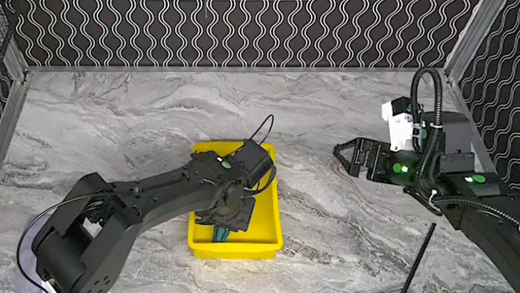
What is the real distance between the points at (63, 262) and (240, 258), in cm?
47.0
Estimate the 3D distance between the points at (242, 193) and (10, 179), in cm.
59.0
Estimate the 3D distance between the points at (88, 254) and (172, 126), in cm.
62.9
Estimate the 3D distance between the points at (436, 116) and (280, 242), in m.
0.366
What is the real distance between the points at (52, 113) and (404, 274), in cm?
87.8
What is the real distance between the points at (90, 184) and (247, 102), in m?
0.689
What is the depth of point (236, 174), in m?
0.686
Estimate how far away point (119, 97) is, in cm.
117.0
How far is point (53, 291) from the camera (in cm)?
53.5
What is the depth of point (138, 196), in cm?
54.4
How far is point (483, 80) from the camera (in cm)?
114.2
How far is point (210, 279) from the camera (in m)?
0.879
